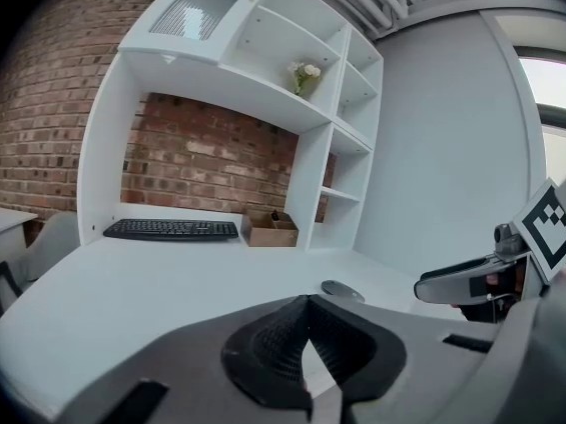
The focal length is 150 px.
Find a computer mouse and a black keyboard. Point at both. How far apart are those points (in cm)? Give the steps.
Computer mouse: at (334, 287), depth ≈ 32.8 cm
Black keyboard: at (215, 232), depth ≈ 45.4 cm
Offset in the image plane ≈ 37.8 cm
Depth offset = 45.4 - 32.8 = 12.6 cm
Distance = √(offset in the image plane² + depth offset²) = √(37.8² + 12.6²) = 39.8 cm
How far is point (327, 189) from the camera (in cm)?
55.9
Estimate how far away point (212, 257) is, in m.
0.37
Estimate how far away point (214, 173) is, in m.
0.59
